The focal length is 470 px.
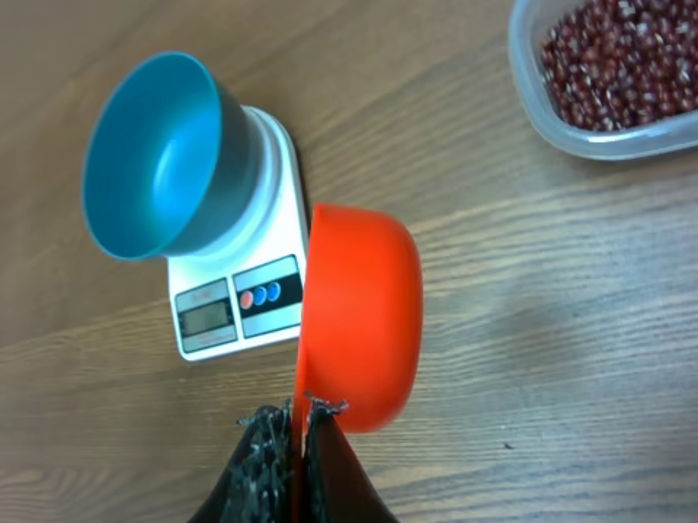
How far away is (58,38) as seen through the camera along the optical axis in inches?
22.76

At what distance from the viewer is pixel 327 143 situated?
1.299 feet

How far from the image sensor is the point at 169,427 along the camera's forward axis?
1.414ft

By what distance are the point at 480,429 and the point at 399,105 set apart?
0.239m

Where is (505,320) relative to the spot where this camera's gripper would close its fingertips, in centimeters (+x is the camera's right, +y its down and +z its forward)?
(10.6, 0.2, 21.1)

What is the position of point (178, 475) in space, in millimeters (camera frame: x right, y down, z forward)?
(-156, 196, 416)

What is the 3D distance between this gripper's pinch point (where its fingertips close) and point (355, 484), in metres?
0.033

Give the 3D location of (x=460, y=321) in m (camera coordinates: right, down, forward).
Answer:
(0.072, 0.040, 0.319)

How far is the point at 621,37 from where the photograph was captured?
259 mm

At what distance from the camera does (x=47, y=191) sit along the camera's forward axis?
620mm

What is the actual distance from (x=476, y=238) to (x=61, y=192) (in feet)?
1.805

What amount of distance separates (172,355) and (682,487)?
0.391 metres

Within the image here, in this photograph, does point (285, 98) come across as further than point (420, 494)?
Yes

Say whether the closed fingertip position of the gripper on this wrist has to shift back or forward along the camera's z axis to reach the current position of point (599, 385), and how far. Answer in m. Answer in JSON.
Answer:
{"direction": "forward", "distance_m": 0.182}

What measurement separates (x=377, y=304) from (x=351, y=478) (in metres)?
0.047

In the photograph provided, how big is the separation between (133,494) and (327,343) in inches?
17.58

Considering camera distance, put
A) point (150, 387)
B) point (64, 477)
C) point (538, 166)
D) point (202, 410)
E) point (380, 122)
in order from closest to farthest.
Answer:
point (538, 166) → point (380, 122) → point (202, 410) → point (150, 387) → point (64, 477)

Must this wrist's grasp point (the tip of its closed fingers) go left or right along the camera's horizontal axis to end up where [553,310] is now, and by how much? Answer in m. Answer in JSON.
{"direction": "right", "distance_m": 0.130}

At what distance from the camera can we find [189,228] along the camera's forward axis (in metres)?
0.322

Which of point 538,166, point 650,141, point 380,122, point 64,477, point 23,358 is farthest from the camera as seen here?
point 23,358

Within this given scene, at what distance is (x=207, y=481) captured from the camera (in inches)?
15.68

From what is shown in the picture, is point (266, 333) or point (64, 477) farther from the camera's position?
point (64, 477)

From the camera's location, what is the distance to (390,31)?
0.384 metres

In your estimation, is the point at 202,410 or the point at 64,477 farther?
the point at 64,477

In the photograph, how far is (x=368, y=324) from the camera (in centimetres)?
10.6

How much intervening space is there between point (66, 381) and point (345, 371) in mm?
546

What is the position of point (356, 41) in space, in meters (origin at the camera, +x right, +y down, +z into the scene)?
(0.006, -0.186, 0.398)
